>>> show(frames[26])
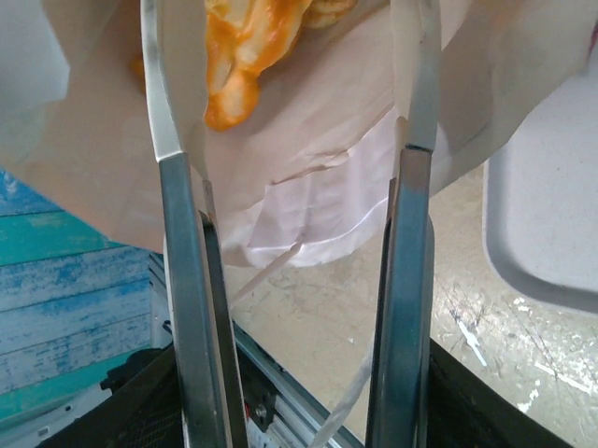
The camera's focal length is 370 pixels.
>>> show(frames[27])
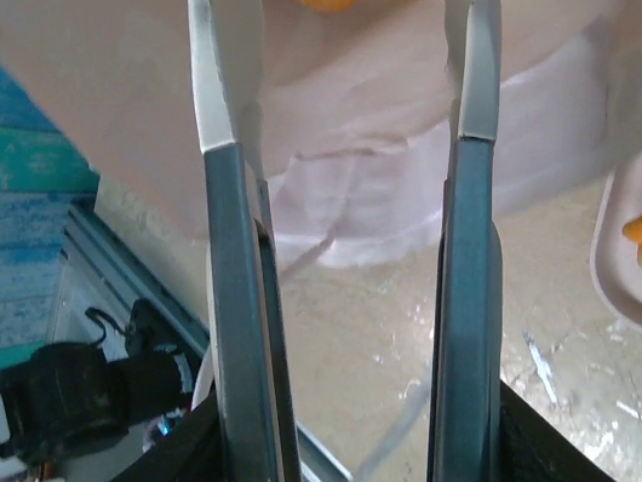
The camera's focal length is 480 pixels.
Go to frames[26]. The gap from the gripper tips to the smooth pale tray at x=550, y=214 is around 167 mm.
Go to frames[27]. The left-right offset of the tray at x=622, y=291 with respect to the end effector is 126 mm right.
